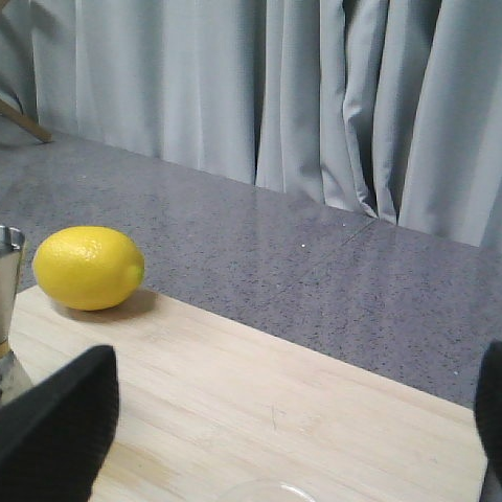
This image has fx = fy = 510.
How far to the left or right of where the gripper is pointing is the jigger? Answer in a sentence.
=> For the fingers to line up with the jigger, the hand should shift 0.156 meters left.
how much further does the gripper need to advance to be level with the jigger
Answer in a sentence.
=> The remaining forward travel before the fingers are even with the jigger is 0.135 meters.
